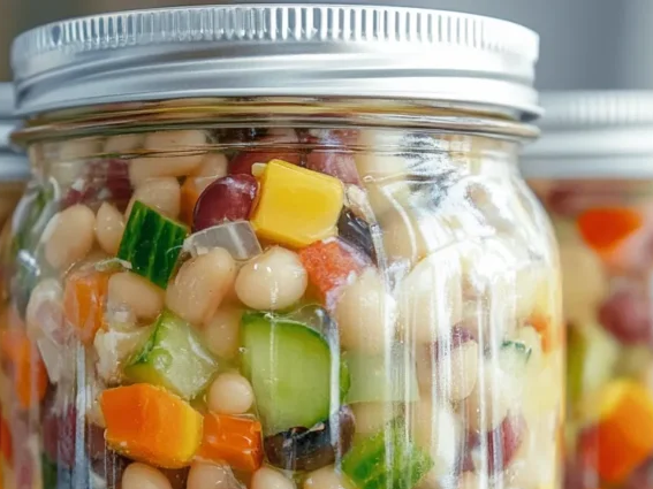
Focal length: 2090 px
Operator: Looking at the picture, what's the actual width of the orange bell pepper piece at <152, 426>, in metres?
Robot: 0.013 m
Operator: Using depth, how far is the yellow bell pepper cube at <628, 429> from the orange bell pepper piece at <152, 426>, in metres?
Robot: 0.112 m
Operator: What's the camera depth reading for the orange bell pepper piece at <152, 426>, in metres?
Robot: 0.343 m
